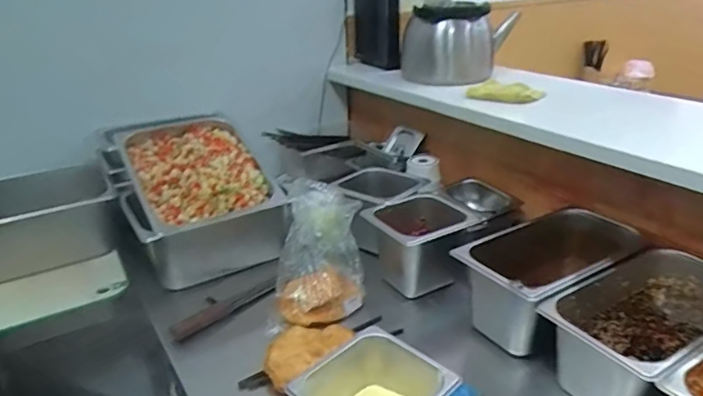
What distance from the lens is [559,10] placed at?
2035 millimetres

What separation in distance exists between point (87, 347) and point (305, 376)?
2.045 feet

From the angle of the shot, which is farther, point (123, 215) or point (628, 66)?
point (628, 66)

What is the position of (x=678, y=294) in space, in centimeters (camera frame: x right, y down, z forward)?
(53.8, 15.9, 86.0)

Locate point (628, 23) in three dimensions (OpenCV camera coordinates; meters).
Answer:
(1.199, -0.756, 2.265)

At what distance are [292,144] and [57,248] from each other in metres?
0.650

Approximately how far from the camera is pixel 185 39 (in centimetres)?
96.1

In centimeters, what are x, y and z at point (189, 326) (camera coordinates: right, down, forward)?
(-28.7, 22.8, 92.5)

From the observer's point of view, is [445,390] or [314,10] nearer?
[445,390]

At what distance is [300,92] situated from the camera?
1.524 meters

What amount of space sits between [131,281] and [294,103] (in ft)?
2.327

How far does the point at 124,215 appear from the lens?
1.130 metres

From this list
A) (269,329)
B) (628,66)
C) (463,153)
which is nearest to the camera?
(269,329)

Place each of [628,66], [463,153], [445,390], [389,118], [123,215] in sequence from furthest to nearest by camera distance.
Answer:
[628,66]
[389,118]
[463,153]
[123,215]
[445,390]

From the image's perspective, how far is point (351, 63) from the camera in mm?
1646

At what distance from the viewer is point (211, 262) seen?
107.2 cm

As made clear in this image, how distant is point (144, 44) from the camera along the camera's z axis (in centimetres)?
85.2

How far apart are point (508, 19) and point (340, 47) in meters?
0.500

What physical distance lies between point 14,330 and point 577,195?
1066 mm

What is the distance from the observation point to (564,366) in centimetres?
75.9

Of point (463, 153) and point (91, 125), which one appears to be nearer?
point (91, 125)

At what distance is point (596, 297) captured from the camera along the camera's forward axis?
2.652 ft

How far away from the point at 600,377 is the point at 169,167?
877 mm
